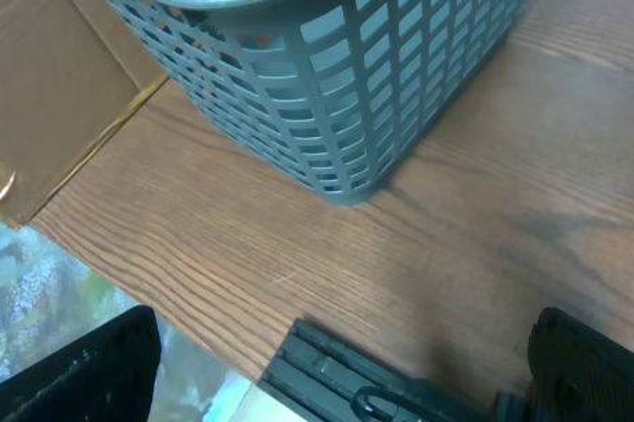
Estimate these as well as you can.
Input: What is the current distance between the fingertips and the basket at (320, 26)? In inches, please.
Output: 7.0 in
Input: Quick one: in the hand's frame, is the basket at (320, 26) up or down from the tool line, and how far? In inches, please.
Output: 1.5 in up
